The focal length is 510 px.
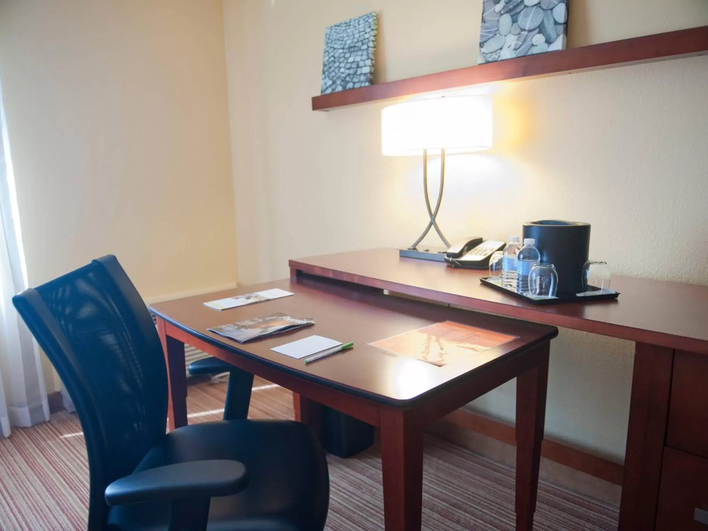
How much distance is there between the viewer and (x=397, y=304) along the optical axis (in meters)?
1.63

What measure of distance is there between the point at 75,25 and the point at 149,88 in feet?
1.43

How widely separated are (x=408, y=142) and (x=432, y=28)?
57cm

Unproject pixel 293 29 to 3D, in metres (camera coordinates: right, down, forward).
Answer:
(-0.32, -1.23, 2.64)

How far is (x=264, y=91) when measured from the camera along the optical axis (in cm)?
288

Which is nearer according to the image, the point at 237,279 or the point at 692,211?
the point at 692,211

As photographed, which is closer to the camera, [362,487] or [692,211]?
[692,211]

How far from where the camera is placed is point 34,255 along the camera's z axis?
2495mm

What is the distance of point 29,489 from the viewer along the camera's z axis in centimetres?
194

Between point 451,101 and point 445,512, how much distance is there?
1411mm

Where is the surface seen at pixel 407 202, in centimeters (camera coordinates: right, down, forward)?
(24, -28, 227)

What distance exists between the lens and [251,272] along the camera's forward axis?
3.21 metres

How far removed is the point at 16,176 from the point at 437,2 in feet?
6.76

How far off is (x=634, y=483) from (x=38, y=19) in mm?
2960

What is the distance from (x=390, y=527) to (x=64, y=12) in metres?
2.72

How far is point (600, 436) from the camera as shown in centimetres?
181

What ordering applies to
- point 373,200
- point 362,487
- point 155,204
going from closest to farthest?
1. point 362,487
2. point 373,200
3. point 155,204

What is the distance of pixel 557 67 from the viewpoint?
164cm

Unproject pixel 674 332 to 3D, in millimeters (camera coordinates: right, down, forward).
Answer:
(638, 133, 1013)

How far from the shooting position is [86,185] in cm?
262

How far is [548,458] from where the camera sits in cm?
193

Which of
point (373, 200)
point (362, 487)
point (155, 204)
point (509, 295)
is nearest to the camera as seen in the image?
point (509, 295)

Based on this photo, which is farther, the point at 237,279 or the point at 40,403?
the point at 237,279
